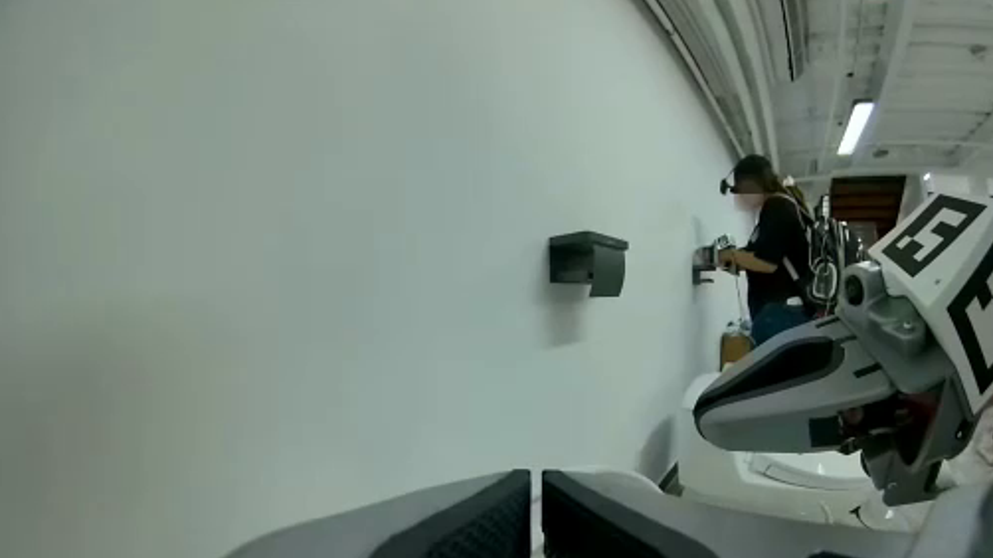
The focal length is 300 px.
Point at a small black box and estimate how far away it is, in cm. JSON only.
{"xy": [586, 260], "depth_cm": 57.7}
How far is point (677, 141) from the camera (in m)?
1.278
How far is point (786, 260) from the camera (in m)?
1.067
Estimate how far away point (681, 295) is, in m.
1.270
